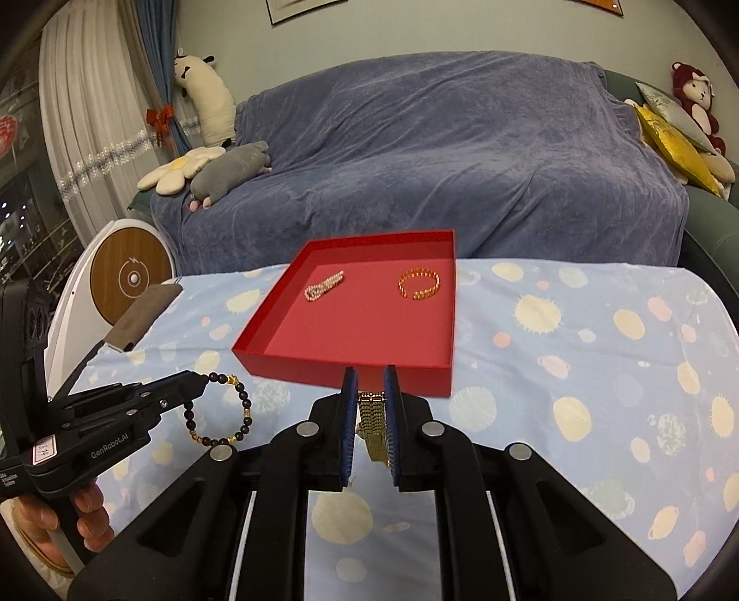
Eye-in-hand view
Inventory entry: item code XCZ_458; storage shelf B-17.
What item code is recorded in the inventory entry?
XCZ_458

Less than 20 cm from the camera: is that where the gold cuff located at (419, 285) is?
no

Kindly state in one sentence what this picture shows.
The picture shows black grippers handling pieces of jewellery near an open red box on a cloth-covered table, with a draped sofa behind it.

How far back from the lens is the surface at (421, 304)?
36.2 cm

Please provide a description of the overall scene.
The scene shows an indoor room in which a table covered with a light blue patterned cloth stands before a sofa draped in a blue-grey blanket. A shallow red box containing jewellery rests on the table, and two black grippers are visible in the foreground, each with a piece of jewellery. Plush toys and cushions are placed at both ends of the sofa.

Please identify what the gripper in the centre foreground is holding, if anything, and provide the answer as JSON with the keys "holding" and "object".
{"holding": true, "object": "gold-coloured metallic band resembling a bracelet or watch strap"}

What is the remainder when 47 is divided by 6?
The remainder is 5.

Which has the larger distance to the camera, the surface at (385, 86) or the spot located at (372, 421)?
the surface at (385, 86)

